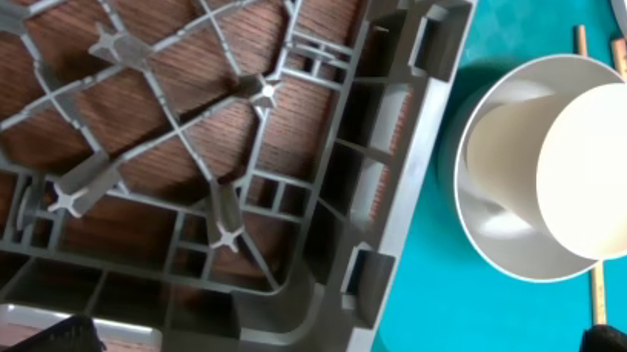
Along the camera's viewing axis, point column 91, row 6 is 23.5 cm out.
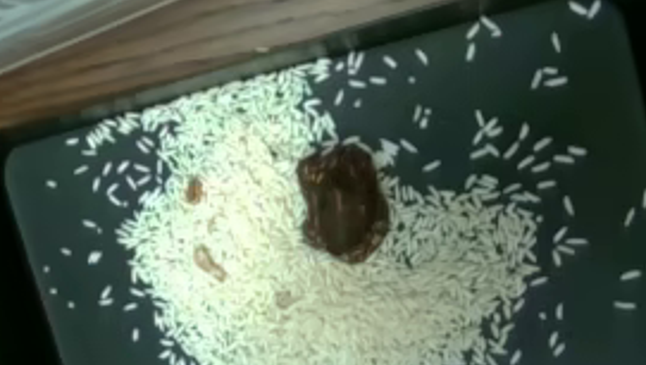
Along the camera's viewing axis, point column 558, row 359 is 30.9 cm out.
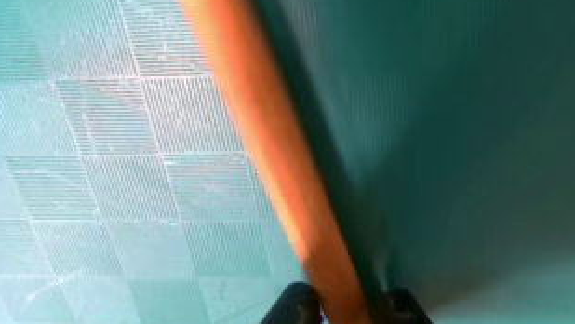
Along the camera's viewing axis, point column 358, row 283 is 9.7 cm out.
